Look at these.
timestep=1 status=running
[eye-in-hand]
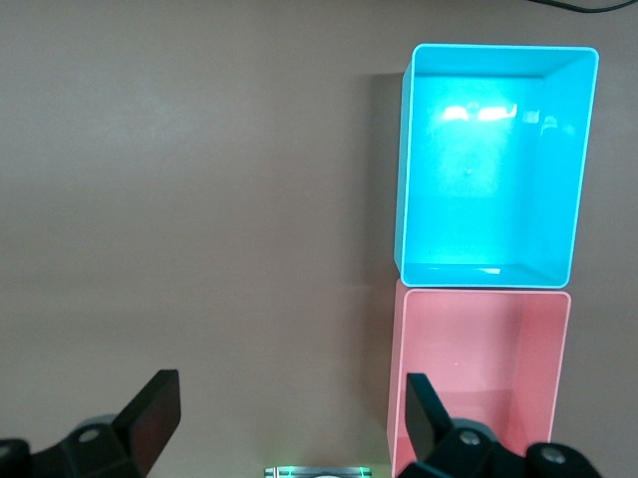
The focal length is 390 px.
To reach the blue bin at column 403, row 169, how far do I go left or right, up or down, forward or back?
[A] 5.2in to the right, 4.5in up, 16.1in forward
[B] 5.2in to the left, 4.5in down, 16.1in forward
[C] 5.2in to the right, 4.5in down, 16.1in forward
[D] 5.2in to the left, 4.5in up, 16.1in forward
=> A
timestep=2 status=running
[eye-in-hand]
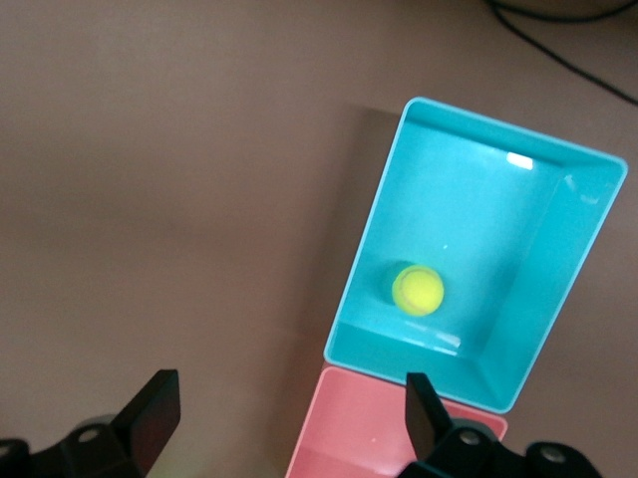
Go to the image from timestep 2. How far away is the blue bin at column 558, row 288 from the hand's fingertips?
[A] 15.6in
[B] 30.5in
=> A
